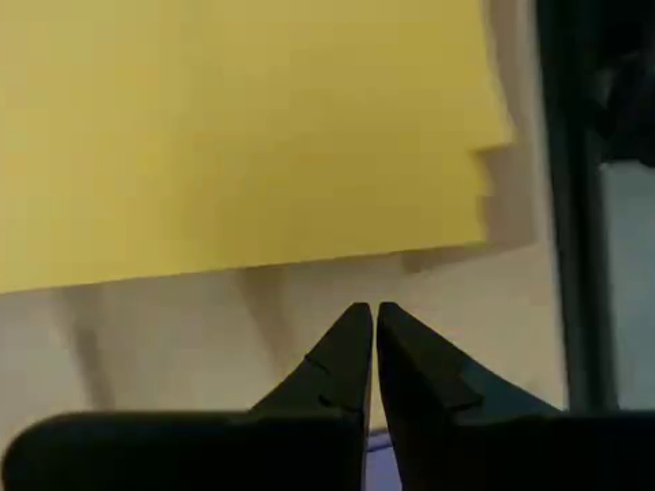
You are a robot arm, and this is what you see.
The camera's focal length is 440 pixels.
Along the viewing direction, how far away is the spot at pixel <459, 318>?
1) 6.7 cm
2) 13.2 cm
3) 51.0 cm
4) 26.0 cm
2

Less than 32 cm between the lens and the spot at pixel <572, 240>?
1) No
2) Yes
2

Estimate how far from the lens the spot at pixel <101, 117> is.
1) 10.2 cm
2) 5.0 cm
1

